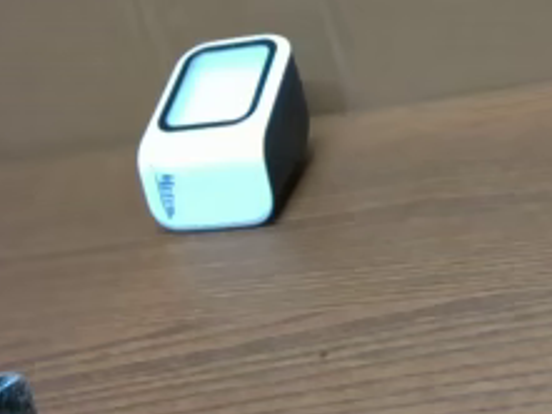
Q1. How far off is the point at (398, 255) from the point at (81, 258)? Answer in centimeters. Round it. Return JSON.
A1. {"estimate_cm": 23}

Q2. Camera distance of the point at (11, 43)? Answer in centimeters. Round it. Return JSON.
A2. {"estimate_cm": 73}

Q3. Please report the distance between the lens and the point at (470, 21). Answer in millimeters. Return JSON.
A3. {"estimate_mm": 595}

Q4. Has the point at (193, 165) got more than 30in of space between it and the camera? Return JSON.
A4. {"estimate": false}

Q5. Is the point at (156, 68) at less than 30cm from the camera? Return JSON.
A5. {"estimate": false}

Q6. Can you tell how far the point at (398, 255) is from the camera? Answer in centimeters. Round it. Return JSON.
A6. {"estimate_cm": 46}

